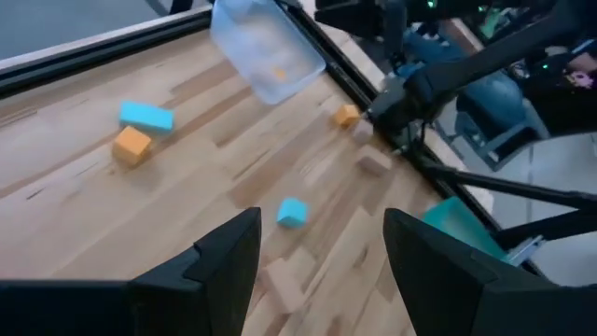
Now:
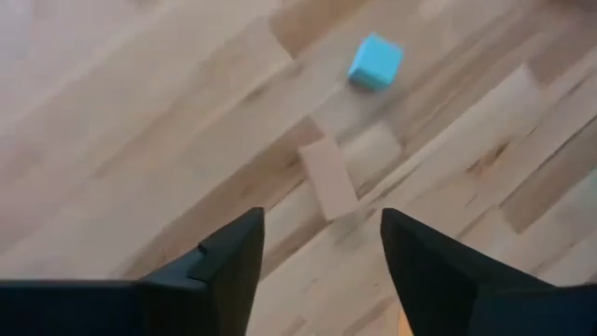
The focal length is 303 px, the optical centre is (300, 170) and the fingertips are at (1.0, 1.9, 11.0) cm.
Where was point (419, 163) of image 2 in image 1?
[327, 268]
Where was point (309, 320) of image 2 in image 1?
out of view
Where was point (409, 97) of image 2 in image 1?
[312, 229]
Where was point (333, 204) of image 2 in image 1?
[291, 299]
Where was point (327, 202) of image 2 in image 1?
[287, 298]
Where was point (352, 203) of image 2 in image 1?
[302, 296]
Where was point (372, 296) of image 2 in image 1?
out of view
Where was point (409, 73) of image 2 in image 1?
[309, 215]
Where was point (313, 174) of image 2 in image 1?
[275, 281]
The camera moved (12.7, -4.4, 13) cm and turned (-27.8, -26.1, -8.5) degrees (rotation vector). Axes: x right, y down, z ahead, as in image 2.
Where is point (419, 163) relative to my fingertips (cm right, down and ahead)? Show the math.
Match in image 1: (327, 268)
Lens distortion: small
Corrected for the turn = (327, 268) rotated by (27.8, 26.1, 8.5) degrees = (475, 133)
Shift in x = 475 - 419 = 56 px
Pixels from centre = 475 - 300 = 175 px
Depth = (focal length × move right - pixels from centre × move ahead) / shift = (303 × 12.7 - 175 × 13) / 56 = (3848.1 - 2275) / 56 = 1573.1 / 56 = 28.1 cm
Right of the camera = (x - centre x) × depth / focal length = (419 - 300) × 28.1 / 303 = 11.0 cm
Down from the camera = (y - centre y) × depth / focal length = (163 - 170) × 28.1 / 303 = -0.6 cm
Offset = (right, down, depth) - fingertips = (11.0, -0.6, 28.1) - (1.0, 1.9, 11.0) = (10.0, -2.5, 17.1) cm
If I closed now, would that point be between the fingertips? no
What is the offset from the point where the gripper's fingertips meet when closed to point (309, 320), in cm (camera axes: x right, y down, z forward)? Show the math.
Match in image 1: out of view, so can't triangulate
Depth by eye ≈ 27.4 cm
Right of the camera = (x - centre x) × depth / focal length = (309 - 300) × 27.4 / 303 = 0.8 cm
Down from the camera = (y - centre y) × depth / focal length = (320 - 170) × 27.4 / 303 = 13.6 cm
Offset = (right, down, depth) - fingertips = (0.8, 13.6, 27.4) - (1.0, 1.9, 11.0) = (-0.2, 11.7, 16.4) cm
If I closed now, would that point be between the fingertips? no
